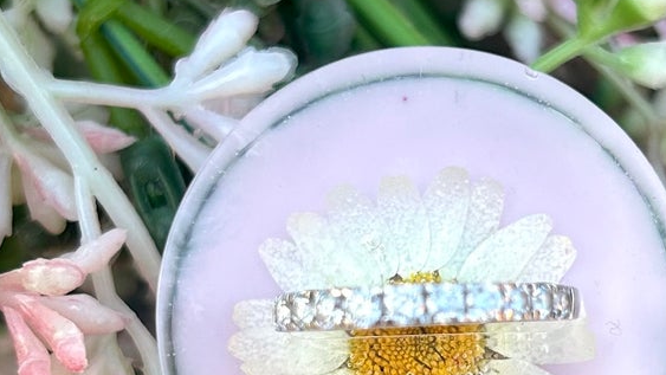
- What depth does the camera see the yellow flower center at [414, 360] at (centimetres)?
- 15.9cm.
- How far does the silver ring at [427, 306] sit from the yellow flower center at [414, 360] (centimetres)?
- Straight line: 1.1cm.
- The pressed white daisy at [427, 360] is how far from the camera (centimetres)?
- It's roughly 15.9cm from the lens.
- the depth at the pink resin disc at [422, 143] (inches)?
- Maybe 6.2in.
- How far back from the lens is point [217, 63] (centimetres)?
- The camera is 15.3cm from point [217, 63].
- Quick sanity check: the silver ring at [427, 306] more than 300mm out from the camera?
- no
